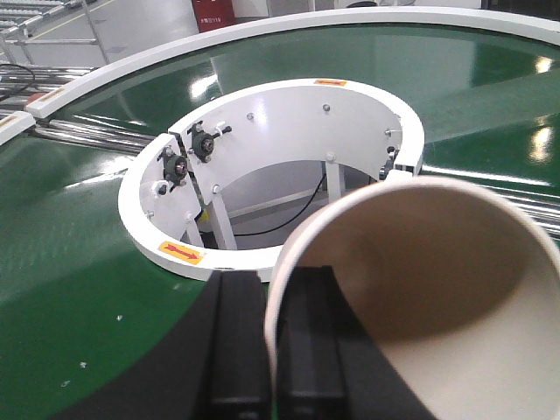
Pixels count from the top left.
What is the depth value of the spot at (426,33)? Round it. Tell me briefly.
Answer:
The spot at (426,33) sits 129 cm from the camera.
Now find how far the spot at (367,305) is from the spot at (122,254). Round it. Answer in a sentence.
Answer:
A straight line from the spot at (122,254) to the spot at (367,305) would be 64 cm long.
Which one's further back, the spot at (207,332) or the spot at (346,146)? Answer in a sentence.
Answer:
Between the spot at (207,332) and the spot at (346,146), the more distant from the lens is the spot at (346,146).
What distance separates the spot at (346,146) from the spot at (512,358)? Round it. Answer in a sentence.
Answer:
In the real scene, the spot at (346,146) and the spot at (512,358) are separated by 98 cm, point to point.
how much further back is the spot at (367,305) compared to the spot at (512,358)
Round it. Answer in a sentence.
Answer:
The spot at (367,305) is more remote from the camera than the spot at (512,358) by 4 cm.
